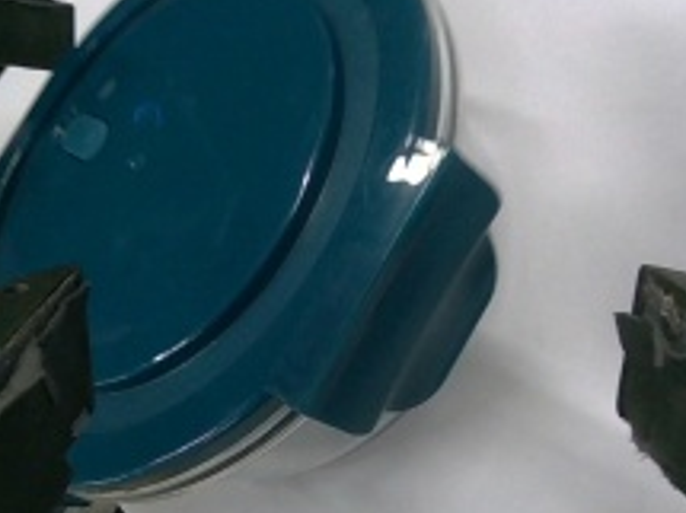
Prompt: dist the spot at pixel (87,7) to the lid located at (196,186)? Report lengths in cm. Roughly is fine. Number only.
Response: 28

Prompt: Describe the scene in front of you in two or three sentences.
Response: A round container with a dark teal lid sits on a plain white surface, partly cut off by the edges of the view. The lid has a raised tab sticking out at the lower right and shiny reflections on its surface. Dark, worn-looking gripper fingers show at the left and right edges.

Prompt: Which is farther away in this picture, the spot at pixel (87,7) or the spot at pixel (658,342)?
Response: spot at pixel (87,7)

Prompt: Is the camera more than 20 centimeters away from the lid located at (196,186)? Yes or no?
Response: No

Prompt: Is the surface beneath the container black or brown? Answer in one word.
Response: White

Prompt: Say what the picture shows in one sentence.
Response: A close-up view between dark gripper fingers of a round container with a glossy teal lid on a white surface.

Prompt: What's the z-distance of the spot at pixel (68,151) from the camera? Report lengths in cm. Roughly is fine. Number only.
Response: 18

